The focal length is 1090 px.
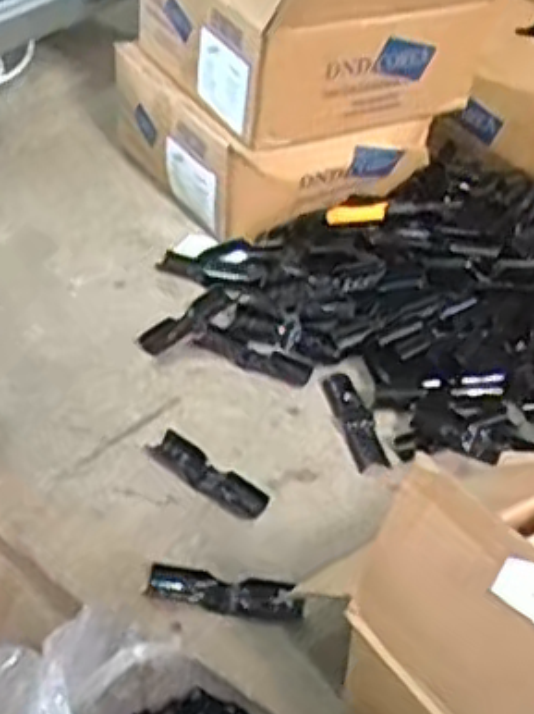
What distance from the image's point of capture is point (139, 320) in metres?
1.15

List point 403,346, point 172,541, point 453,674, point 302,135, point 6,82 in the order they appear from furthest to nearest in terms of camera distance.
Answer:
point 6,82 → point 302,135 → point 403,346 → point 172,541 → point 453,674

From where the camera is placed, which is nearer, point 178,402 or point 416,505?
point 416,505

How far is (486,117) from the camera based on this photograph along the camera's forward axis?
1345mm

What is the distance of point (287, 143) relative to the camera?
3.928 ft

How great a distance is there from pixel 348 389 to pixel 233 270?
22.0 centimetres

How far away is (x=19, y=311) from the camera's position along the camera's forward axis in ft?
3.81

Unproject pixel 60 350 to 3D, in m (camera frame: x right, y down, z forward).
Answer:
(-0.206, -0.006, 1.112)

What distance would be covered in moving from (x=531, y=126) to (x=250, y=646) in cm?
76.9

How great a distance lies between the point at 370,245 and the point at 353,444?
0.910 feet

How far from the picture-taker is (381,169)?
1.30 metres

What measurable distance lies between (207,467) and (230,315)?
0.709 feet

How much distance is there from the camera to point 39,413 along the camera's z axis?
1.05 m

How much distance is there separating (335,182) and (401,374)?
0.957 ft

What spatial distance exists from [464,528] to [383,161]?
73.5cm

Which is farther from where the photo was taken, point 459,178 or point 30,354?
point 459,178

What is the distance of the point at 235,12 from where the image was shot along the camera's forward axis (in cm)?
114.3

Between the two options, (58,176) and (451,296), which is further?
(58,176)

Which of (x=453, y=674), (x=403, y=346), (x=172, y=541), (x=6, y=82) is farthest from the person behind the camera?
(x=6, y=82)

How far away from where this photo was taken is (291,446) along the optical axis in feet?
3.37

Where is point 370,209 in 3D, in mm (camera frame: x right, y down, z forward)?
(117, -165, 1234)

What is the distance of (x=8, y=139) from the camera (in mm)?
1405

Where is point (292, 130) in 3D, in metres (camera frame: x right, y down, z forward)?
(0.029, -0.245, 1.201)
